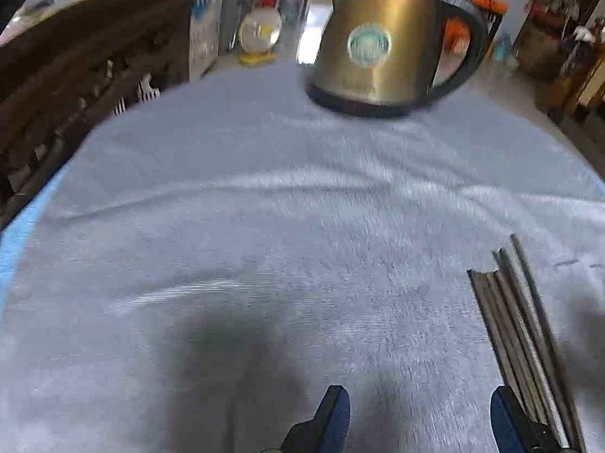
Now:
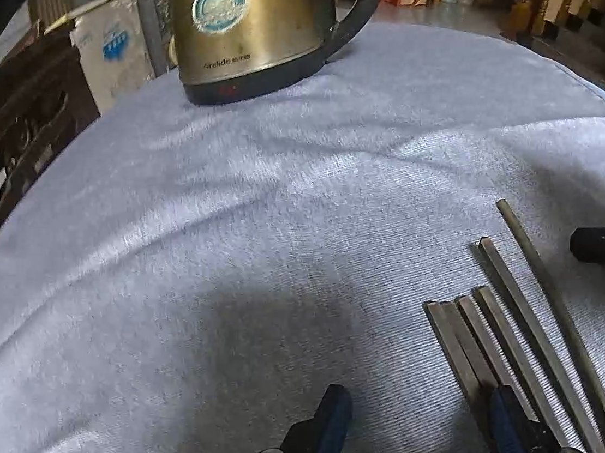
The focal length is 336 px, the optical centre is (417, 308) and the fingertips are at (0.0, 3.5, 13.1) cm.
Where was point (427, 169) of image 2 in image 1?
[476, 206]
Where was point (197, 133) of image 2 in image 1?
[326, 128]
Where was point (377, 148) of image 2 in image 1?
[449, 184]
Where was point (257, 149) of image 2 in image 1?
[377, 158]
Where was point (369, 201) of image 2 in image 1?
[442, 213]
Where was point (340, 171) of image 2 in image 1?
[428, 191]
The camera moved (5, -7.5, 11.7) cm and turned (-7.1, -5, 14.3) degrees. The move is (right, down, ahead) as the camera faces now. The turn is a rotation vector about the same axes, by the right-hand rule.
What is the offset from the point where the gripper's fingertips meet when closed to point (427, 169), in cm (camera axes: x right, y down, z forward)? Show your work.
Same point in image 1: (476, 206)
Lens distortion: small
Without the rotation = (476, 206) rotated by (7.1, 5, -14.3) degrees = (476, 140)
Disparity in x = 476 − 427 = 49 px
Pixels from centre = 476 − 417 = 59 px
Depth = (focal length × move right − pixels from centre × move ahead) ÷ disparity = (336 × 5 − 59 × 11.7) ÷ 49 = (1680 − 690.3) ÷ 49 = 989.7 ÷ 49 = 20.2 cm
Right of the camera ≈ 0.7 cm
Down from the camera ≈ -8.9 cm
Offset = (right, down, depth) − fingertips = (0.7, -8.9, 20.2) − (0.0, 3.5, 13.1) = (0.7, -12.4, 7.1) cm
Is that point where the fingertips would close? no
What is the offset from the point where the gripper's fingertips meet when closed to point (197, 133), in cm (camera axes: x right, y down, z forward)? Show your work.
Same point in image 1: (326, 128)
Lens distortion: too large to triangulate
Depth by eye ≈ 20.1 cm
Right of the camera ≈ -17.9 cm
Down from the camera ≈ -14.2 cm
Offset = (right, down, depth) − fingertips = (-17.9, -14.2, 20.1) − (0.0, 3.5, 13.1) = (-17.9, -17.7, 7.0) cm
Is that point where the fingertips would close? no
